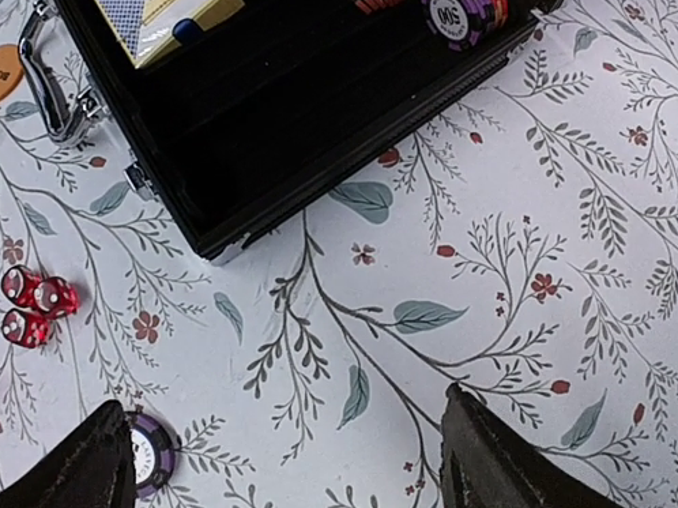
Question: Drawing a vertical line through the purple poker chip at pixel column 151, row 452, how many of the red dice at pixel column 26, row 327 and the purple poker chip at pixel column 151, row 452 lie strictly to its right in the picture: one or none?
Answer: none

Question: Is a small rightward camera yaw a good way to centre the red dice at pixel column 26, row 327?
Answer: no

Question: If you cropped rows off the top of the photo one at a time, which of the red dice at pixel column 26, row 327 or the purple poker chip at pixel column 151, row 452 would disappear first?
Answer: the red dice

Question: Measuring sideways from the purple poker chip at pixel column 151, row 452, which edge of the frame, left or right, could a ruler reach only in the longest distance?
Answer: right

